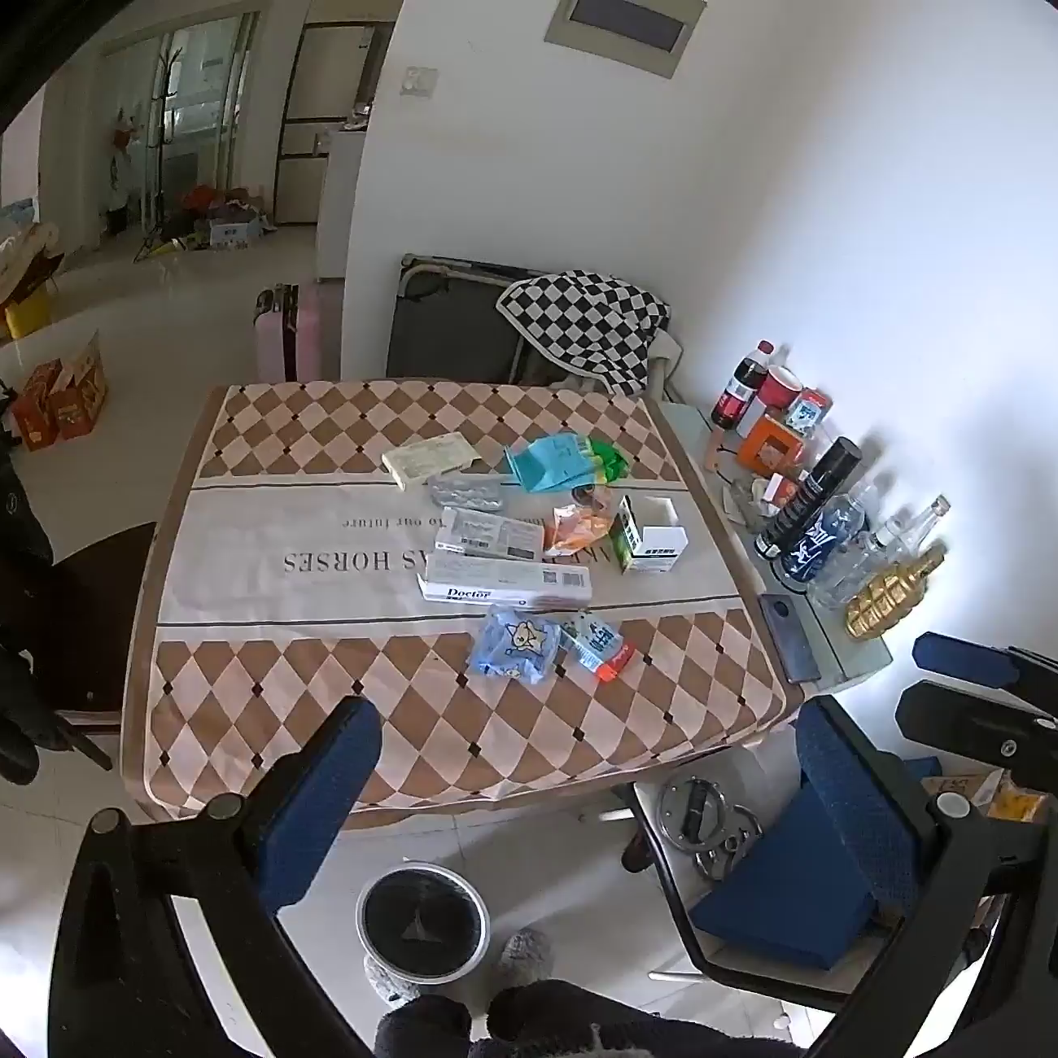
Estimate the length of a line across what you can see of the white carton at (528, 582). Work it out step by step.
Real size ≈ 21.4 cm
Edge pixels: (417, 574), (591, 587)
Size in the image = √((591 − 417)² + (587 − 574)²) = 174 px
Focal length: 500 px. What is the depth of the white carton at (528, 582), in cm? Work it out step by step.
Distance = focal length × real size ÷ size in the image = 500 × 21.4 ÷ 174 = 61.5 cm
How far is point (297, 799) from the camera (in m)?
0.071
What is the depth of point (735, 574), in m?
0.775
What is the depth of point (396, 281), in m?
1.272
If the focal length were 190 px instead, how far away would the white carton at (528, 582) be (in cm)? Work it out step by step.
Distance = focal length × real size ÷ size in the image = 190 × 21.4 ÷ 174 = 23.4 cm
